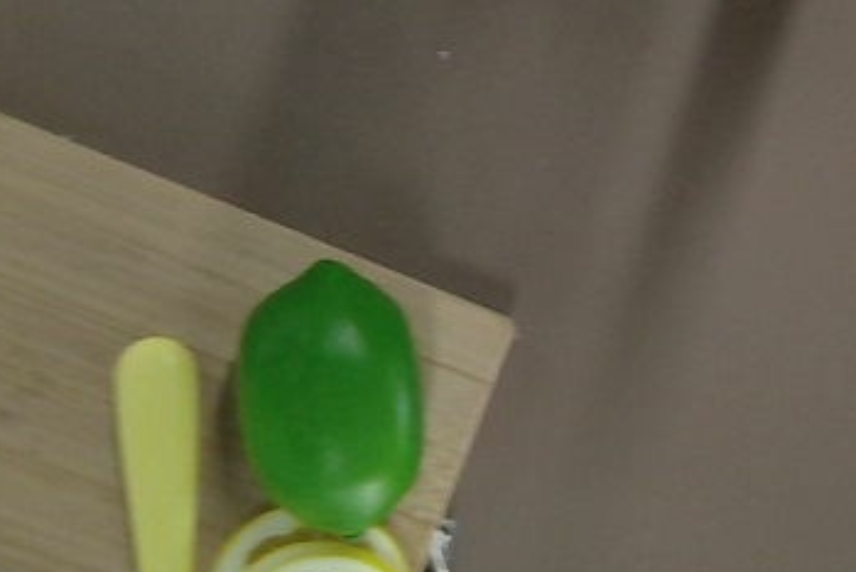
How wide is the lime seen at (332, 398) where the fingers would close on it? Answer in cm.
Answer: 4.7 centimetres
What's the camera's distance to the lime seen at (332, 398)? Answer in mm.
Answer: 292 millimetres
